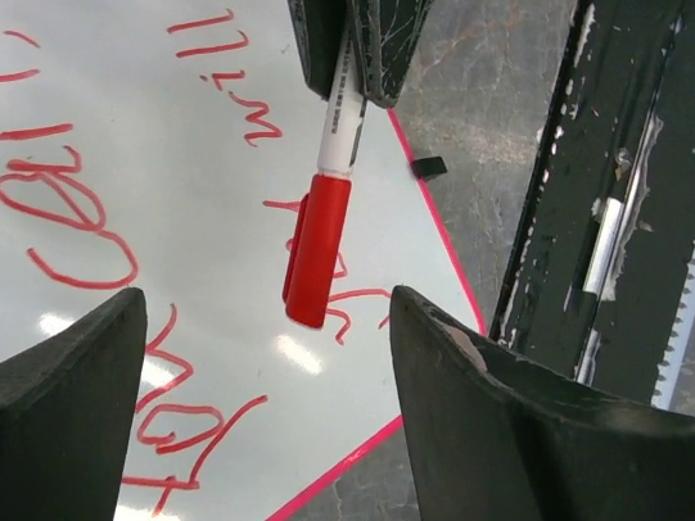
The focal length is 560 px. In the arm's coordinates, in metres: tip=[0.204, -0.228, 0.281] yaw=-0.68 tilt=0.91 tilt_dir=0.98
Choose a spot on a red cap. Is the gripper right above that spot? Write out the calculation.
Red cap: at (323, 209)
Where the gripper would land: (268, 297)
Error right in the picture: about 0.015 m
Error up in the picture: about 0.024 m
Picture right, in the arm's axes = (cos(yaw), sin(yaw)) = (cos(-0.68), sin(-0.68)) = (0.778, -0.629)
Picture up, in the arm's axes = (-sin(yaw), cos(yaw)) = (0.629, 0.778)
Move = error right * picture right + error up * picture up = 0.015 * (0.778, -0.629) + 0.024 * (0.629, 0.778) = (0.027, 0.009) m
New position = tip + move = (0.204, -0.228) + (0.027, 0.009) = (0.231, -0.219) m
Length of the move = sqrt(0.027^2 + 0.009^2) = 0.028 m
Lined up (within 0.02 m)? 0.028 >= 0.02, so no
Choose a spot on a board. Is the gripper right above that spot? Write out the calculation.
Board: at (85, 112)
Where the gripper would land: (268, 297)
Error right in the picture: about -0.101 m
Error up in the picture: about 0.079 m
Picture right, in the arm's axes = (cos(yaw), sin(yaw)) = (cos(-0.68), sin(-0.68)) = (0.778, -0.629)
Picture up, in the arm's axes = (-sin(yaw), cos(yaw)) = (0.629, 0.778)
Move = error right * picture right + error up * picture up = -0.101 * (0.778, -0.629) + 0.079 * (0.629, 0.778) = (-0.029, 0.125) m
New position = tip + move = (0.204, -0.228) + (-0.029, 0.125) = (0.175, -0.103) m
Length of the move = sqrt((-0.029)^2 + 0.125^2) = 0.128 m
Lined up (within 0.02 m)? 0.128 >= 0.02, so no
